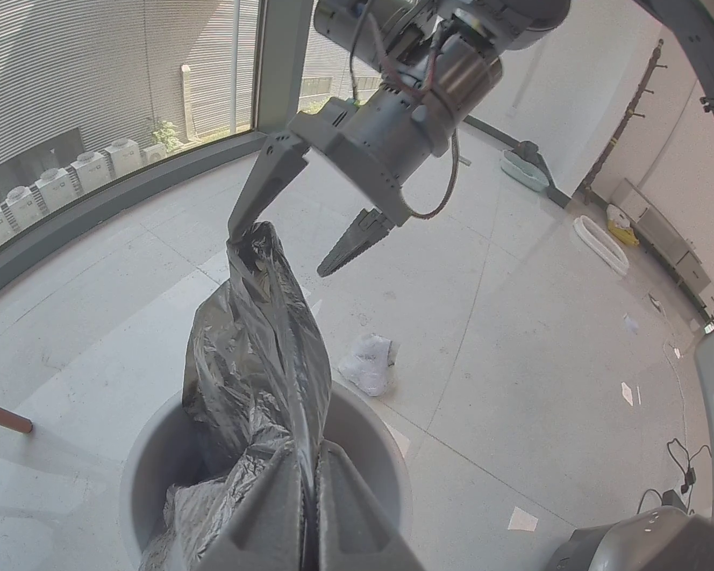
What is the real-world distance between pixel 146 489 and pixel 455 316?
2.271ft

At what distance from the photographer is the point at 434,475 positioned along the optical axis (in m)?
0.44

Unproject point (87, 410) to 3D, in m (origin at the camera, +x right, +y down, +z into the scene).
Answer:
(-0.441, 0.209, 0.298)

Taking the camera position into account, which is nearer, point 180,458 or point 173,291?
point 180,458

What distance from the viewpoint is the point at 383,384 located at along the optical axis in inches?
19.18

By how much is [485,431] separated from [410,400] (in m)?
0.18

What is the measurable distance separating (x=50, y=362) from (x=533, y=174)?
7.786 feet

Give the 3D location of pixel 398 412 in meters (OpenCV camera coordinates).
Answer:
(0.084, 0.239, 0.500)

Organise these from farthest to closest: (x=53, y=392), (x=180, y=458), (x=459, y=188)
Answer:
(x=459, y=188), (x=53, y=392), (x=180, y=458)

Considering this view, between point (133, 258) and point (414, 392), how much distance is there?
69.5 cm

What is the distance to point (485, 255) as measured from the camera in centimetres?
90.7

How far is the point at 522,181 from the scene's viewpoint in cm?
154.9

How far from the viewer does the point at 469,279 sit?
0.80 metres

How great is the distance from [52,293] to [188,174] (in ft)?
1.75

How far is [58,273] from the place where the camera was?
1.363ft

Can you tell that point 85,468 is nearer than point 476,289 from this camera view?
Yes

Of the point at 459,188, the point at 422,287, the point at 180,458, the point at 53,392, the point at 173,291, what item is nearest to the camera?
the point at 180,458

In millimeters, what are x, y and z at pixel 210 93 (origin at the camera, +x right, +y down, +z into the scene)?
(-432, -625, 698)

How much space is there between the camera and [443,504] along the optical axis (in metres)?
0.41

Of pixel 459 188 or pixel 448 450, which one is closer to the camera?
pixel 448 450

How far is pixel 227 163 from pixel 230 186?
0.523 ft

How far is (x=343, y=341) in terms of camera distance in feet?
1.83

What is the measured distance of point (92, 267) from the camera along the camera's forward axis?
0.46m
